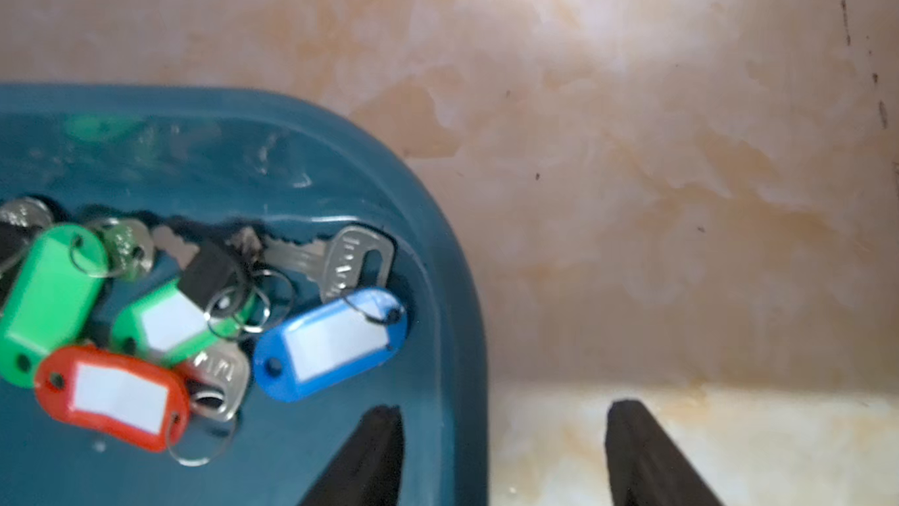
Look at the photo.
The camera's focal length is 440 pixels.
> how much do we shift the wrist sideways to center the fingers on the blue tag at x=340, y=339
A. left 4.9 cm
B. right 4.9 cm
A
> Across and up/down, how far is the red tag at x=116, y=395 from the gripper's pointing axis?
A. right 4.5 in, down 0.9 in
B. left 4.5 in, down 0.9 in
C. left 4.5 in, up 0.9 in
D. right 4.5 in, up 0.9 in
B
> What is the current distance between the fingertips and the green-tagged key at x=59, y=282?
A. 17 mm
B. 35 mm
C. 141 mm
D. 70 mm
C
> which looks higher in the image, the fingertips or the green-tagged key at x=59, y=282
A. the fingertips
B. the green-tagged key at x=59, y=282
B
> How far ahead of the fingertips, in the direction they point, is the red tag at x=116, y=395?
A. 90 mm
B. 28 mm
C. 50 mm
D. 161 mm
B
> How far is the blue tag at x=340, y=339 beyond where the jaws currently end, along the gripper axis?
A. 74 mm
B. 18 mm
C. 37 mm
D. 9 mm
C
